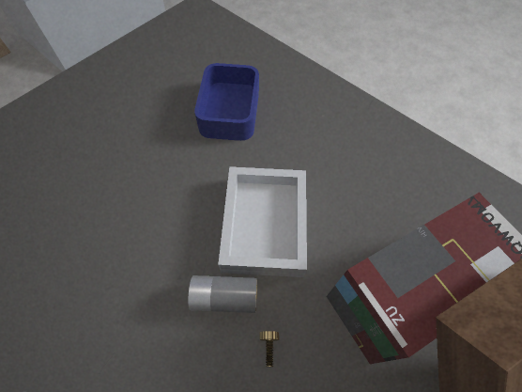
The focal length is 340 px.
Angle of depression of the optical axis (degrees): 61
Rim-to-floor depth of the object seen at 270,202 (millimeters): 15
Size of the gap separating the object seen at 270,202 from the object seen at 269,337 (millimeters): 45
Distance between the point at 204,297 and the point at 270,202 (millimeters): 103
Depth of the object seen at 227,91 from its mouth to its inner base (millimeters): 23
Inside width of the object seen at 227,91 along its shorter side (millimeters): 50
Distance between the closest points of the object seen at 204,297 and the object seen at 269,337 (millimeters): 14
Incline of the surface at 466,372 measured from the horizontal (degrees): 90
